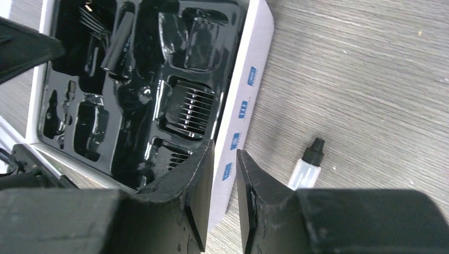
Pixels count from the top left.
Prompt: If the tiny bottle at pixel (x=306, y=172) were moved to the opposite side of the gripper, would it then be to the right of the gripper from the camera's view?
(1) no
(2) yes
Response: 1

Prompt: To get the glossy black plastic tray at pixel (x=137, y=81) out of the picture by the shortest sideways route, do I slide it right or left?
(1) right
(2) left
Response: 2

